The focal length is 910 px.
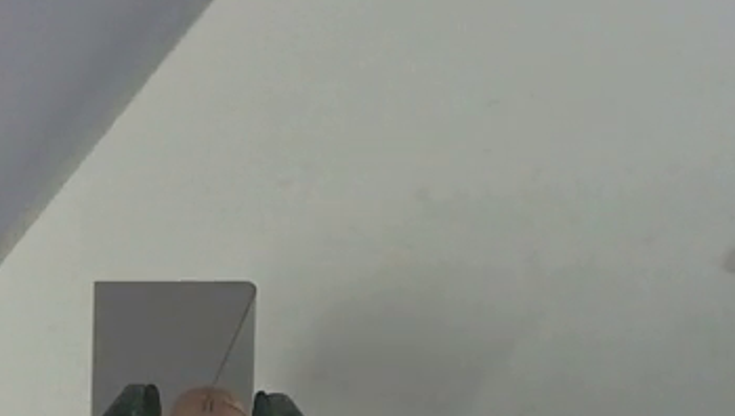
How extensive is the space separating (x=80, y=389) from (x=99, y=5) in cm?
25.7

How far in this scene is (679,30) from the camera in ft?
1.38

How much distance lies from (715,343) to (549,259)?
0.250 ft

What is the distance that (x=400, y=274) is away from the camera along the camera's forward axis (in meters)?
0.44

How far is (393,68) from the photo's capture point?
1.645ft

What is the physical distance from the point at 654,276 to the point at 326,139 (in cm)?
19.7

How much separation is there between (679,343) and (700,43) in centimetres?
13.2

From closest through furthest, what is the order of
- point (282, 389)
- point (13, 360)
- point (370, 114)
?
point (282, 389)
point (370, 114)
point (13, 360)

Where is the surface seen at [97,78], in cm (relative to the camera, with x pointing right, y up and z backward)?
(-18.8, 9.0, -62.5)

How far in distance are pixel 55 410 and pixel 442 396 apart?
0.25m

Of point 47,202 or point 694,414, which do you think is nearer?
point 694,414

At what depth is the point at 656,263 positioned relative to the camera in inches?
14.78

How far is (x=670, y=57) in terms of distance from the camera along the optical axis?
0.42 m

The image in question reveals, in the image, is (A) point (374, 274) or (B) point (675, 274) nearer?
(B) point (675, 274)

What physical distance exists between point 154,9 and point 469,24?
0.796ft

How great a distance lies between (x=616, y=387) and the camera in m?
0.36

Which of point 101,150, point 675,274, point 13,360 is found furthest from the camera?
point 101,150

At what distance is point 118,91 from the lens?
2.062 ft

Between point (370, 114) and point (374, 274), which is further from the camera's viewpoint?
point (370, 114)

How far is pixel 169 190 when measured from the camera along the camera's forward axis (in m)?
0.56

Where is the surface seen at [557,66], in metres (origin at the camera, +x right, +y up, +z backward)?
(0.085, 0.064, -0.445)

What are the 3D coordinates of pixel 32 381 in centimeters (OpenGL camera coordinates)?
(-21.0, -10.8, -54.2)

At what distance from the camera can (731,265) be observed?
36.0 centimetres
